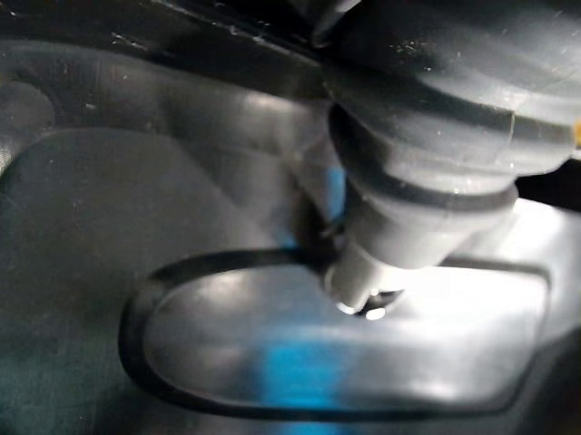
> Who's farther from the camera here, pixel (x=146, y=257) or pixel (x=539, y=392)?
pixel (x=539, y=392)
> Who is nearer to the camera, pixel (x=65, y=69) or pixel (x=269, y=255)?
pixel (x=65, y=69)
> How far are pixel (x=161, y=265) and pixel (x=231, y=261) from each other in meters? Just the number.
0.024
> depth from camera for pixel (x=231, y=261)
[meters] Just the number.
0.098
